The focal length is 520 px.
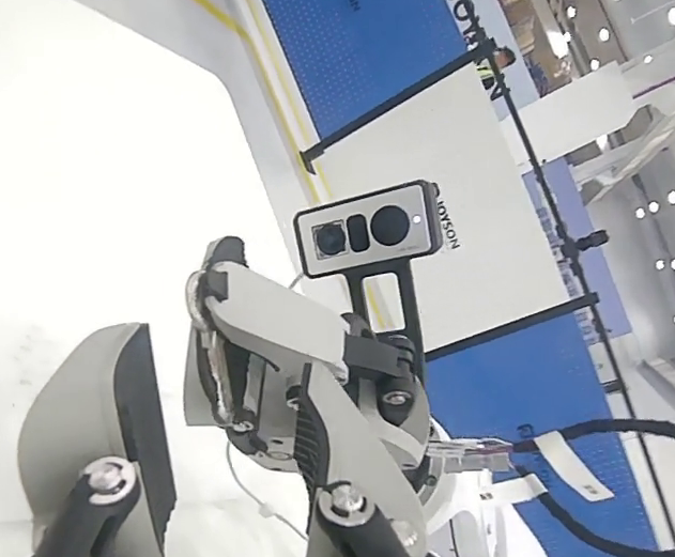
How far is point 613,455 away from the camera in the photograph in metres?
2.86

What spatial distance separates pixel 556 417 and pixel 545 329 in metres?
0.49

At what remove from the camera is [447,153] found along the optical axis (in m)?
3.13

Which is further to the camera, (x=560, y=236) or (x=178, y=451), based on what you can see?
(x=560, y=236)

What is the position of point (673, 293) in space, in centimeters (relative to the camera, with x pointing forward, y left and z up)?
(585.6, -344.8, -18.0)

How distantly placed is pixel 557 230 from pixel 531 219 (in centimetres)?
15.6

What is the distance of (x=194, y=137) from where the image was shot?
23.30 inches

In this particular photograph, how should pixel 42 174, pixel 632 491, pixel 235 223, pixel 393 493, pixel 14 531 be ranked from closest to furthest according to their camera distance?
pixel 393 493 < pixel 14 531 < pixel 42 174 < pixel 235 223 < pixel 632 491

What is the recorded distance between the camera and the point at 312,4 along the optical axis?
3.35 metres

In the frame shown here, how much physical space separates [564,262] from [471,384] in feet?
2.64

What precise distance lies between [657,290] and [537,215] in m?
3.73

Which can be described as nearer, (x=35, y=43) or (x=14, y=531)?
(x=14, y=531)

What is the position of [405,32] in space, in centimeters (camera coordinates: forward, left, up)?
(319.1, -35.9, 133.7)

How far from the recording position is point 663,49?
4.72 metres

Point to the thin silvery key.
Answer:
(214, 370)

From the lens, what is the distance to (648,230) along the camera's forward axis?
5884 mm

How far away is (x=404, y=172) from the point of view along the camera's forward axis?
321.0cm

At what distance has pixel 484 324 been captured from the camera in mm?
3038
